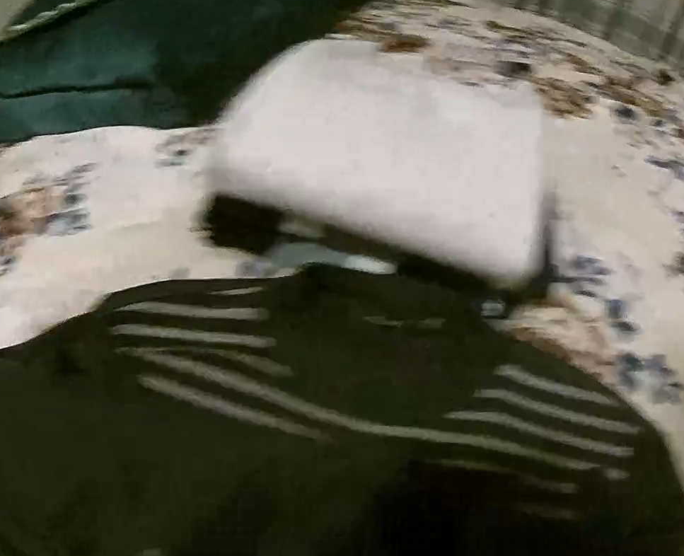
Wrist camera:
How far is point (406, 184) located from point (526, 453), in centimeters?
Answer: 19.3 centimeters
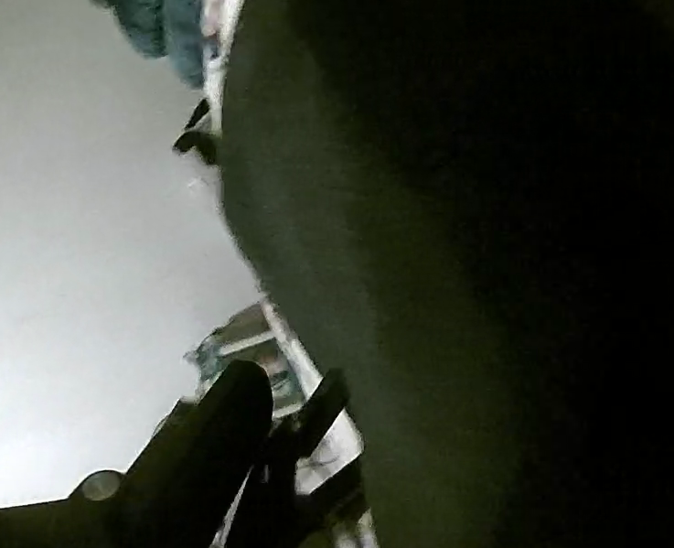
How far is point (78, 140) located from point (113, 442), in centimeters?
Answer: 117.2 centimeters
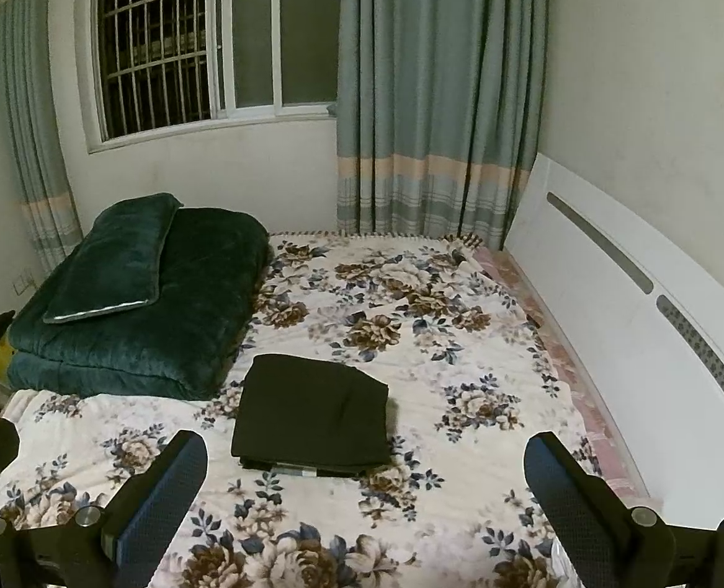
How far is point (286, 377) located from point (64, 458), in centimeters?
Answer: 64.6 centimeters
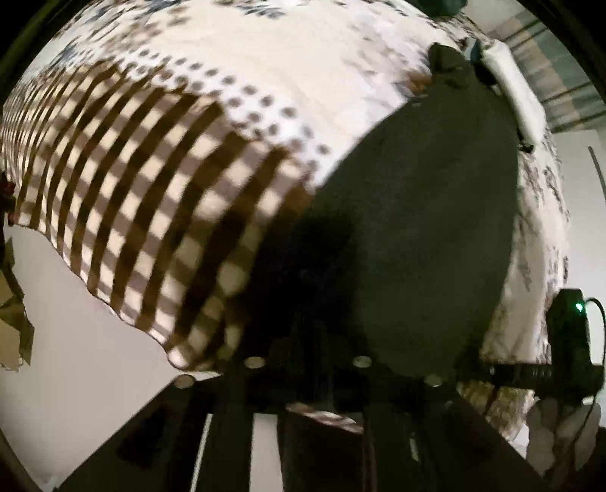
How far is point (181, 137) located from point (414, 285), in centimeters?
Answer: 19.9 centimeters
